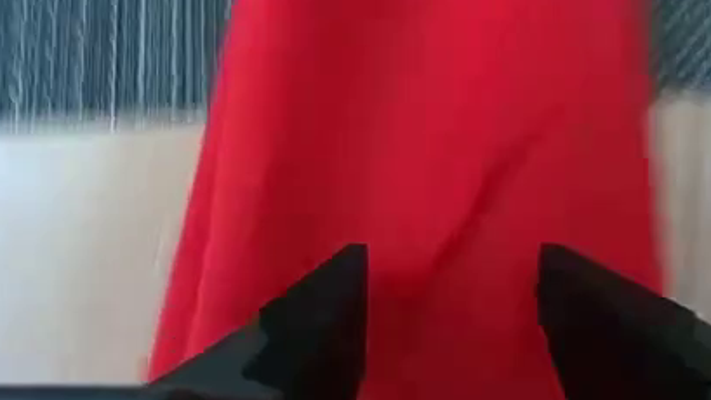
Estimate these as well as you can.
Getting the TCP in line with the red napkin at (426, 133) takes 0.5 centimeters left and 1.9 centimeters up.
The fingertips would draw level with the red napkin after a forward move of 3.1 centimeters.
